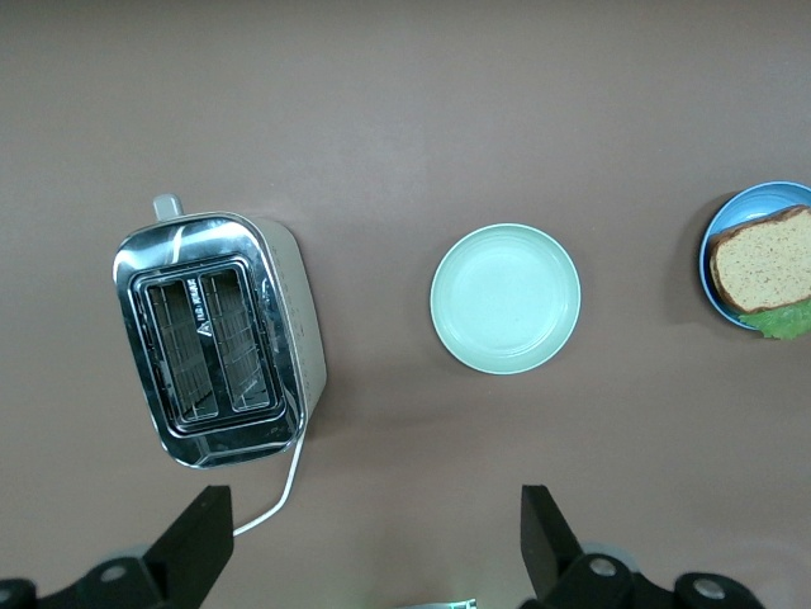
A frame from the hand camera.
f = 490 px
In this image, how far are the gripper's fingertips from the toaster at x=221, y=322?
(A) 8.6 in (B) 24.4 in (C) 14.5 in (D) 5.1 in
(C) 14.5 in
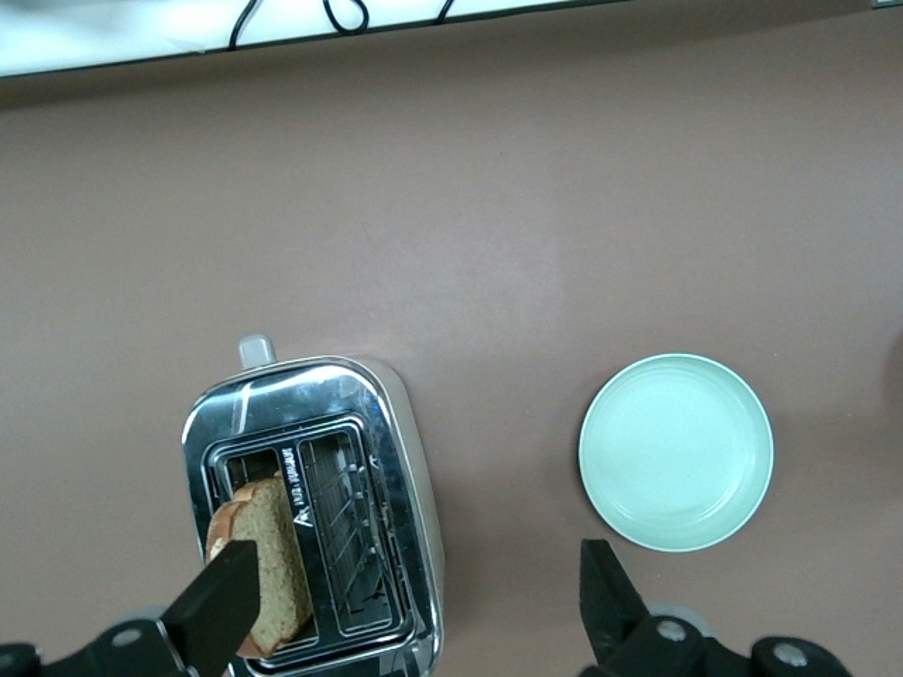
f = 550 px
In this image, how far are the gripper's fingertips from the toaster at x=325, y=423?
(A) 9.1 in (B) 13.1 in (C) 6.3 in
(A) 9.1 in
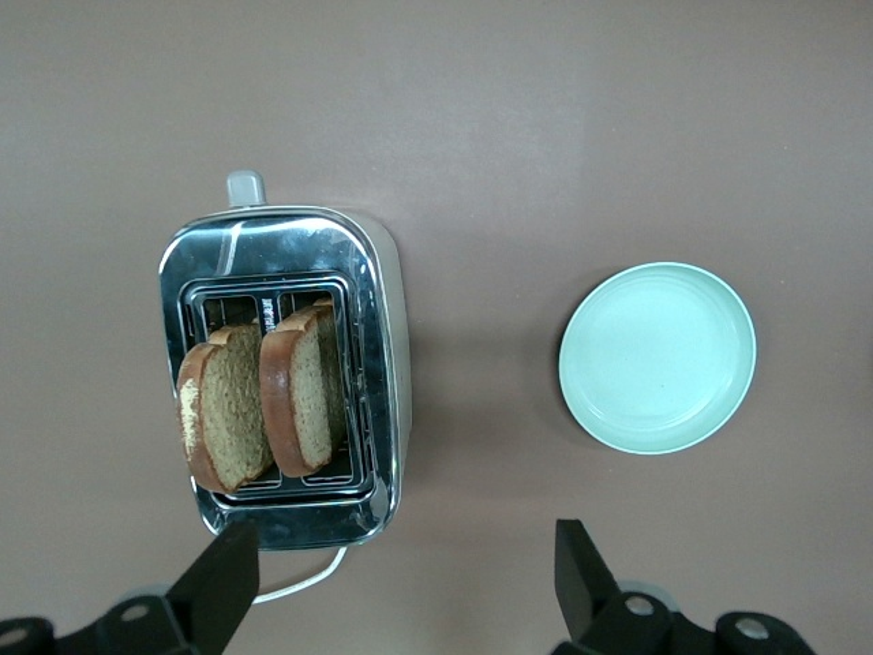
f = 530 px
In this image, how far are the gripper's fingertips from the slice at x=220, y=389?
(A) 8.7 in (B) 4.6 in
(A) 8.7 in
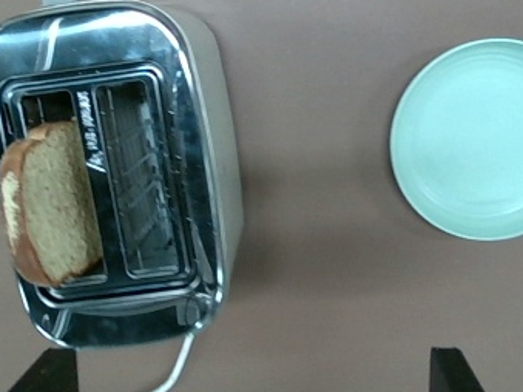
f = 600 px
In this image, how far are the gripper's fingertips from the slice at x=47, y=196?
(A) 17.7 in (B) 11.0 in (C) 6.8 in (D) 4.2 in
(B) 11.0 in
